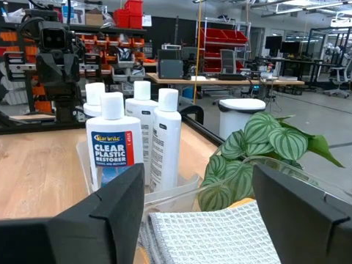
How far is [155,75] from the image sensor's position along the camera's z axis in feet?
8.488

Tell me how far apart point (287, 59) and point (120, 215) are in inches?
229.51

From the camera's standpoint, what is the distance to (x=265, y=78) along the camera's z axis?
108.15 inches

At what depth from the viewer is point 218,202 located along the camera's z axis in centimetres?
32.4

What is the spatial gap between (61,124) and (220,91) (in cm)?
489.8

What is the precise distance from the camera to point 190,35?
5.150 metres

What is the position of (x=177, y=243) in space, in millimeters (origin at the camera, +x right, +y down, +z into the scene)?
(2, 95, 201)

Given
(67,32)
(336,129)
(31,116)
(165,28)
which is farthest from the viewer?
(165,28)

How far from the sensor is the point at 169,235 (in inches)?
8.19

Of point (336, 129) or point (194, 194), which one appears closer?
point (194, 194)

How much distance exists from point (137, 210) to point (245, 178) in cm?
26.8

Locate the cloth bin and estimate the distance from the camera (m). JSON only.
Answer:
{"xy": [197, 213], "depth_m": 0.238}

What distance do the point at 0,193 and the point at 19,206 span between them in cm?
6.1

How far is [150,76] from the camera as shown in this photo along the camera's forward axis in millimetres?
2530

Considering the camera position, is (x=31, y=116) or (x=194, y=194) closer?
(x=194, y=194)

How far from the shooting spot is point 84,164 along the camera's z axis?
39.3cm

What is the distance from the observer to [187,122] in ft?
2.579

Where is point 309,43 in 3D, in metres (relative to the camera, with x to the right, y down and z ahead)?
(3.011, -1.988, 5.272)
